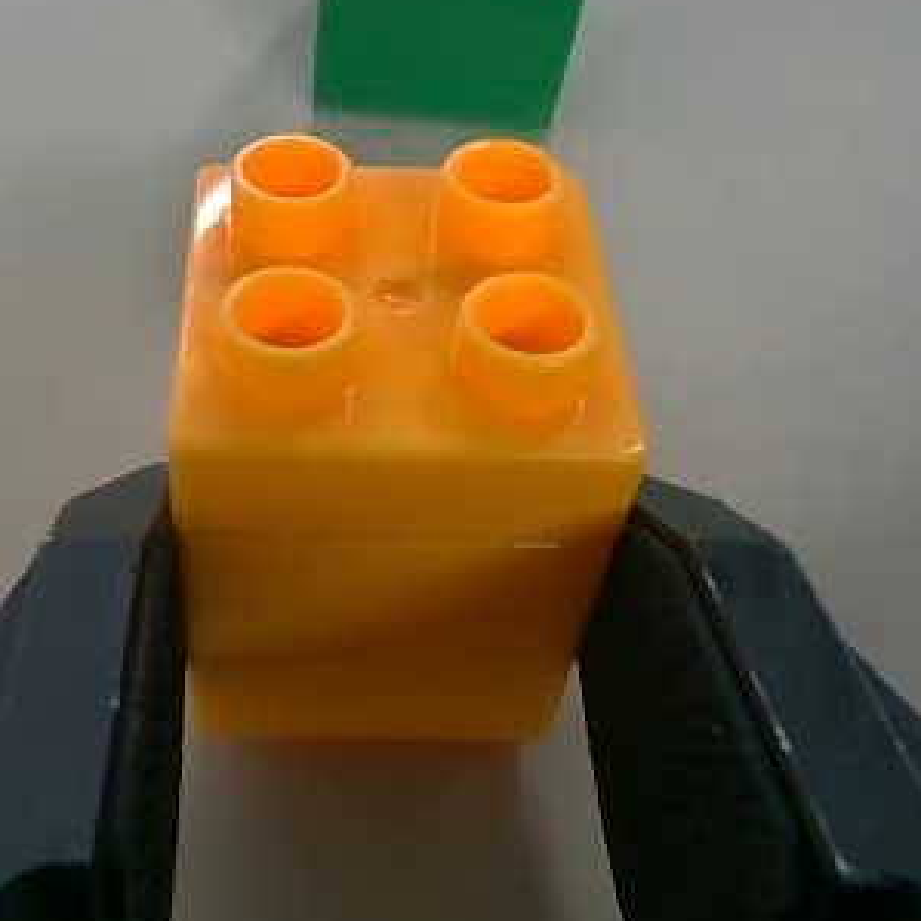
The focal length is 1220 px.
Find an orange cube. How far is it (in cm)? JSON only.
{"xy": [405, 423], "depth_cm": 8.2}
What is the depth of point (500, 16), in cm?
14.9
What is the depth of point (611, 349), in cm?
8.7
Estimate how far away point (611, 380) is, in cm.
8.4
